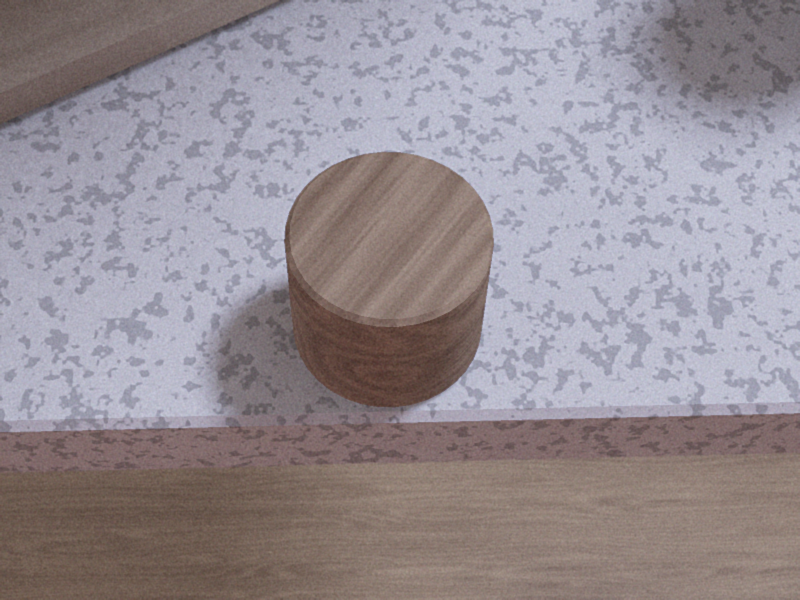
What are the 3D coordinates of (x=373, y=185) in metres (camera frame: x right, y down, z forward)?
(-0.006, -0.025, 0.298)

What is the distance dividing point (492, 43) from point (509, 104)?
22mm

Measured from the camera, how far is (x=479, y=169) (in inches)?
13.81

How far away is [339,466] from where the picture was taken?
52.13 inches

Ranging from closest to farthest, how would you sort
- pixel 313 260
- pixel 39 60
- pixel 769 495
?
pixel 313 260, pixel 39 60, pixel 769 495

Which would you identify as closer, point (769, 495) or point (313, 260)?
point (313, 260)

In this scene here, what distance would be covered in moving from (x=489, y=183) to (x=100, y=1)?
4.51 inches

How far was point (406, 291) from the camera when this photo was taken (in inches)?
11.20

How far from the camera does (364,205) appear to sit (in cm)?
29.5

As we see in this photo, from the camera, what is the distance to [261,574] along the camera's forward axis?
1267mm

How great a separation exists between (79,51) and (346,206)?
0.101 metres

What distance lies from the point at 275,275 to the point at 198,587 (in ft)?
3.210

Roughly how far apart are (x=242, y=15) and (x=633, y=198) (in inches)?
4.66

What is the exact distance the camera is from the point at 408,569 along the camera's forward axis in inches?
50.06

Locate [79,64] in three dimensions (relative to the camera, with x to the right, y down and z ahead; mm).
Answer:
(-83, -61, 351)

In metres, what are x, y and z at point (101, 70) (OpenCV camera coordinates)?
(-0.079, -0.061, 0.358)

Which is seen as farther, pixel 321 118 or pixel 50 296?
pixel 321 118

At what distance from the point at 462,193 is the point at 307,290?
0.041 m

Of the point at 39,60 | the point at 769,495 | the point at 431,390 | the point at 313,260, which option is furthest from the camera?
the point at 769,495

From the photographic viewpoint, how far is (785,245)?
340 millimetres

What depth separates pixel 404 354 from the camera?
0.292 meters

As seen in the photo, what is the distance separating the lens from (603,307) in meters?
0.330

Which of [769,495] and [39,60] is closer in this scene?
[39,60]
